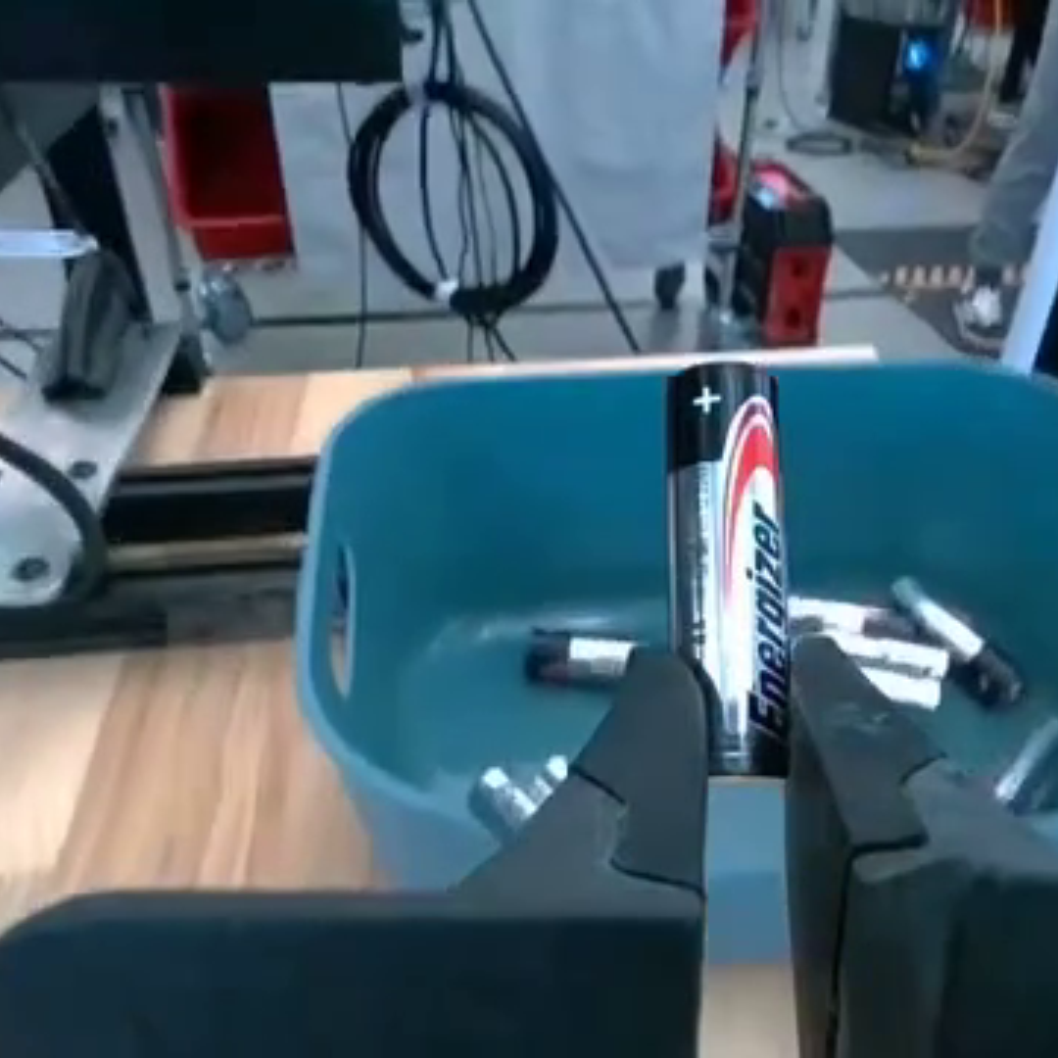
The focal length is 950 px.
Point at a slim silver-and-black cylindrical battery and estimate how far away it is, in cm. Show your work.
Position in the image: (724, 407)
Opposite edges: (670, 571), (784, 569)
Size in pixels = √((784 − 670)² + (571 − 569)²) = 114 px
Physical size ≈ 1.3 cm
Distance = focal length × physical size / size in pixels = 950 × 1.3 / 114 = 10.8 cm
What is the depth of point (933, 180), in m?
3.866
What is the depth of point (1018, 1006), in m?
0.038
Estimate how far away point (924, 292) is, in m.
2.843
